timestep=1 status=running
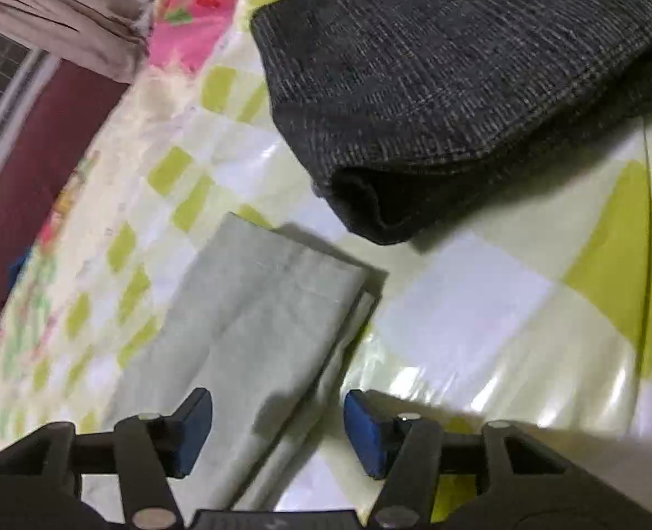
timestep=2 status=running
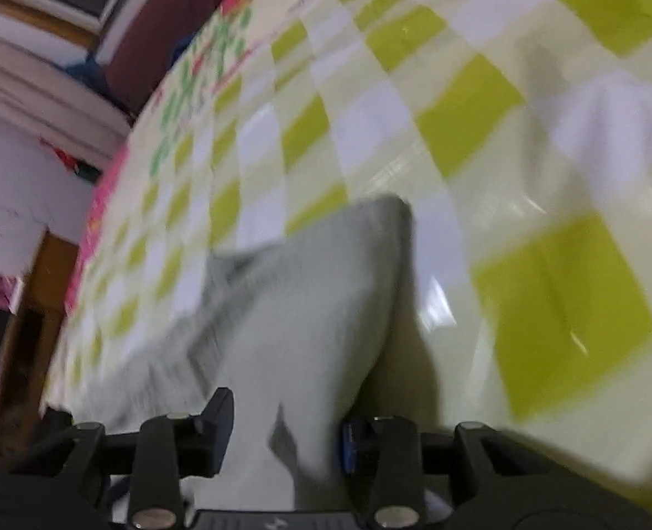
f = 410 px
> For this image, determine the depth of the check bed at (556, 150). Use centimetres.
13.5 centimeters
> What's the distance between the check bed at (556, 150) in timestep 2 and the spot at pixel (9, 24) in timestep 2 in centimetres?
281.3 centimeters
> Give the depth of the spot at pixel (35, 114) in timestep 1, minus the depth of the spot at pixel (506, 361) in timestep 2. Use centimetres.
140.8 centimeters
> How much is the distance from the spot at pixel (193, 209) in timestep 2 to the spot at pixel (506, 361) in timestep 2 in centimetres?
38.0 centimeters
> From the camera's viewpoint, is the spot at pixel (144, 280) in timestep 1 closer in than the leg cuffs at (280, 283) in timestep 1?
Nope
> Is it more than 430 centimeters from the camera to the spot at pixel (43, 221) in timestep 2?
Nope
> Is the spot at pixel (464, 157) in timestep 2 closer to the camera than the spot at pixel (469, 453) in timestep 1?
Nope
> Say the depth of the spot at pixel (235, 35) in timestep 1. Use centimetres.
43.6 centimeters
